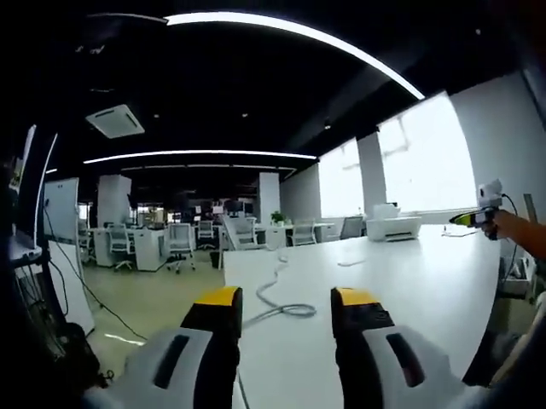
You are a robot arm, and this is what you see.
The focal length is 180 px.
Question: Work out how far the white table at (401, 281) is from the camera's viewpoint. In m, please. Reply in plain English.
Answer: The camera sees the white table at (401, 281) at a depth of 0.406 m.

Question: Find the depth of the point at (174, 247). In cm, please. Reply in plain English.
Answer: The estimated depth of the point at (174, 247) from the camera is 285.2 cm.

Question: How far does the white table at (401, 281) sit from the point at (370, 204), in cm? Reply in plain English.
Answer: Between the point at (370, 204) and the white table at (401, 281), the distance is 327.1 cm.

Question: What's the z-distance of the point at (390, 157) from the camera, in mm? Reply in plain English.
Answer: The point at (390, 157) appears at a camera distance of 2843 mm.

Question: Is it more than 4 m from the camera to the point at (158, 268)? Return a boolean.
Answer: False

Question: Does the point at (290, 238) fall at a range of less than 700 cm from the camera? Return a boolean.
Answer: True

